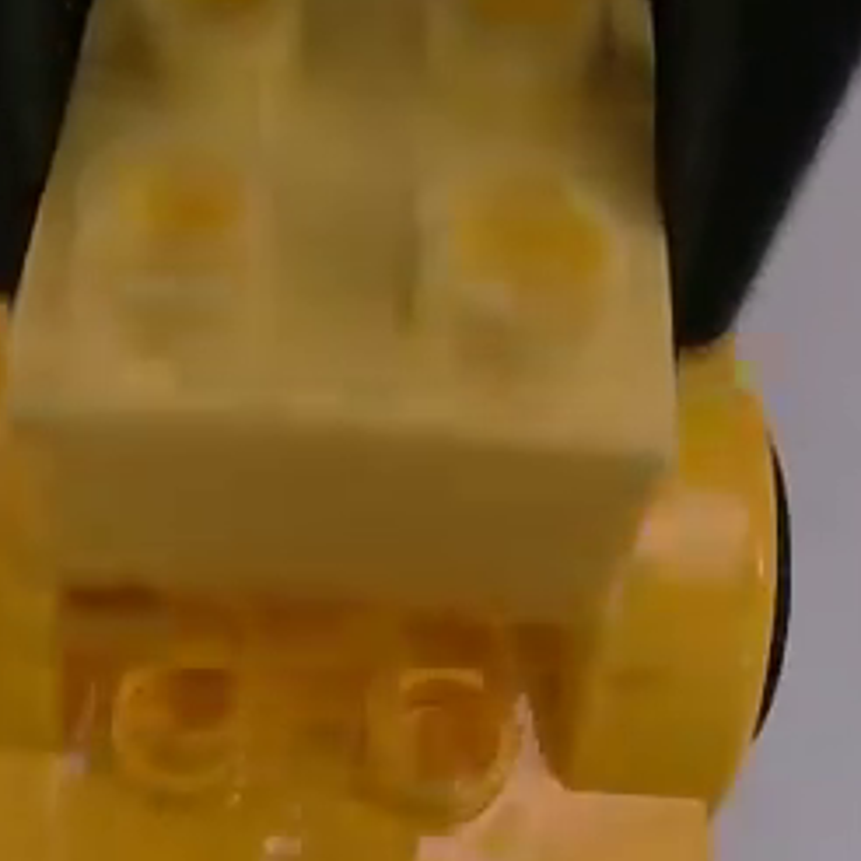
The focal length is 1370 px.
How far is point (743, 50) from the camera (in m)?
0.064
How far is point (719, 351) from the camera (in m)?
0.092
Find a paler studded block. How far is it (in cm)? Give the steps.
Location: (341, 243)
Edges: (36, 226), (670, 314)
Size in pixels = sqrt((670 - 36)^2 + (314 - 226)^2) = 640 px
Real size ≈ 3.3 cm
Depth = focal length * real size / size in pixels = 1370 * 3.3 / 640 = 7.1 cm
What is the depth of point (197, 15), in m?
0.076
